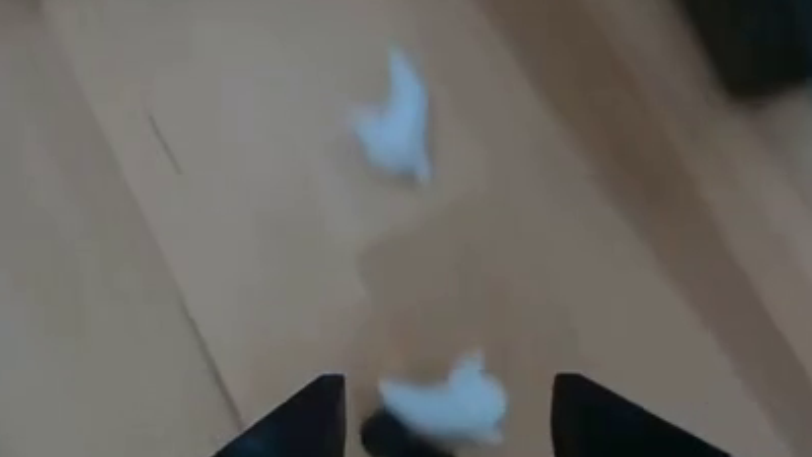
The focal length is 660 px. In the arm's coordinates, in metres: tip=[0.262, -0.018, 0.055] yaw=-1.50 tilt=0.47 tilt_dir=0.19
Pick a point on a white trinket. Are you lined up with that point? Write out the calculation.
White trinket: pixel (449, 403)
Where the gripper would land: (447, 380)
Gap right in the image ≈ 0.001 m
Gap up in the image ≈ -0.005 m
Image right, in the arm's axes = (cos(yaw), sin(yaw)) = (cos(-1.50), sin(-1.50)) = (0.071, -0.997)
Image up, in the arm's axes = (-sin(yaw), cos(yaw)) = (0.997, 0.071)
Move = gap right · image right + gap up · image up = 0.001 · (0.071, -0.997) + (-0.005) · (0.997, 0.071) = (-0.005, -0.001) m
Goal = tip + move = (0.262, -0.018) + (-0.005, -0.001) = (0.257, -0.019) m
Distance to move = √((-0.005)² + (-0.001)²) = 0.005 m
Lined up (within 0.02 m)? 0.005 < 0.02, so yes
